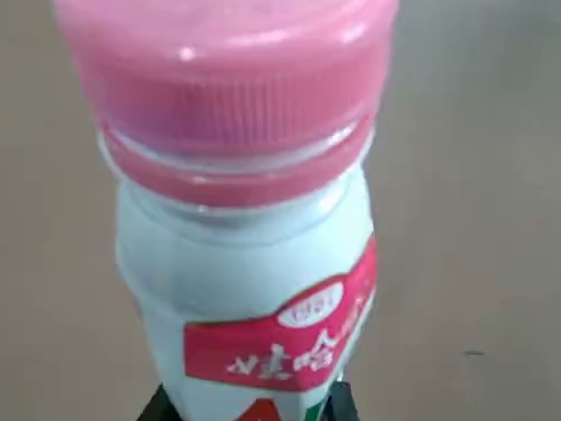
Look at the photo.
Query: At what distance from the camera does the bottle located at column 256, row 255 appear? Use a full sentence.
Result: Judging by eye, the bottle located at column 256, row 255 is 0.070 m from the camera.
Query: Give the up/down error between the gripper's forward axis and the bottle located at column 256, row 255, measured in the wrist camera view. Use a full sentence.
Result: The end-effector-frame vertical offset from the gripper line to the bottle located at column 256, row 255 comes out to 0.062 m up.
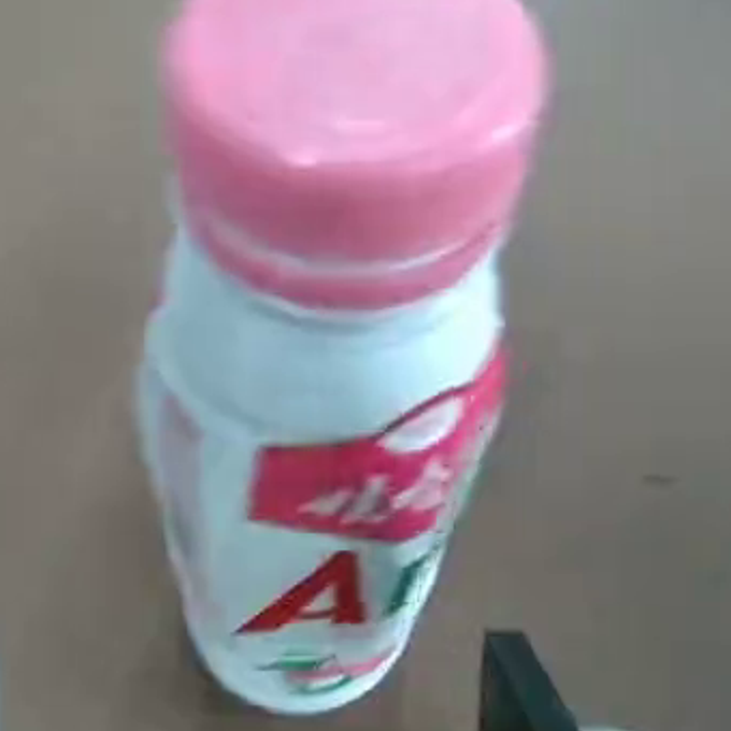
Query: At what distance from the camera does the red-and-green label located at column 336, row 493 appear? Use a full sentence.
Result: Judging by eye, the red-and-green label located at column 336, row 493 is 0.118 m from the camera.
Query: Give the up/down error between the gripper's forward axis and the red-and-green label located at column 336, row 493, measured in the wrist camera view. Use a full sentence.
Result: The end-effector-frame vertical offset from the gripper line to the red-and-green label located at column 336, row 493 comes out to 0.038 m up.
